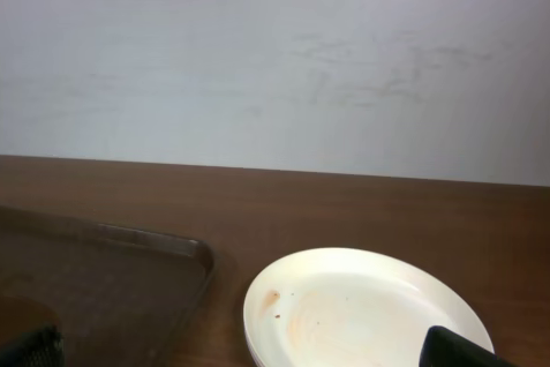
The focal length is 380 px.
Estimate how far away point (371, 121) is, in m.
0.567
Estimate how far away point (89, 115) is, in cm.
64.0
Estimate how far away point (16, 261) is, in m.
0.407
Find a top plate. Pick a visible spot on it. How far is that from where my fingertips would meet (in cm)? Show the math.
Where the fingertips would meet: at (239, 343), depth ≈ 9.5 cm
Top plate: at (364, 330), depth ≈ 30.9 cm
Ahead = object depth - fingertip depth = 30.9 - 9.5 = 21.4 cm
Right of the fingertips ≈ 10.4 cm
Down from the fingertips ≈ 6.8 cm
Distance = √(ahead² + right² + down²) = √(21.4² + 10.4² + 6.8²) = 24.7 cm
